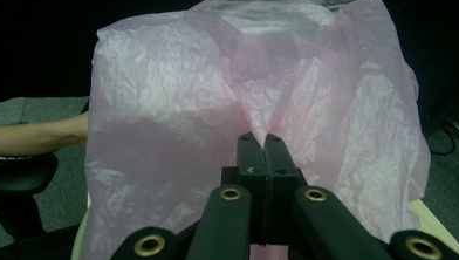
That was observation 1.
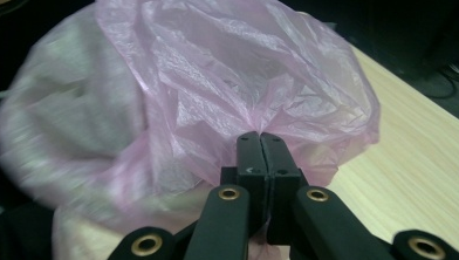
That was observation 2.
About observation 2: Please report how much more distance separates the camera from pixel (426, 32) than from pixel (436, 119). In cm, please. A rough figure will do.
88
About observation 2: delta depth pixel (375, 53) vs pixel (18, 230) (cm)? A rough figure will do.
118
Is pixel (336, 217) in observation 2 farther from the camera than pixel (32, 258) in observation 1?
No
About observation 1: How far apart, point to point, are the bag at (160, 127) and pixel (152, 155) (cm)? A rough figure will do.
2
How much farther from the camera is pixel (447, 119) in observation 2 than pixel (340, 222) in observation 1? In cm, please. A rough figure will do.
37
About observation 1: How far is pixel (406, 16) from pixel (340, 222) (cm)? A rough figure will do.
161
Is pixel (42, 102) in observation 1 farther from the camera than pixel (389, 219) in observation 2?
Yes
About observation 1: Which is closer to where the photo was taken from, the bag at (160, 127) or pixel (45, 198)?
bag at (160, 127)
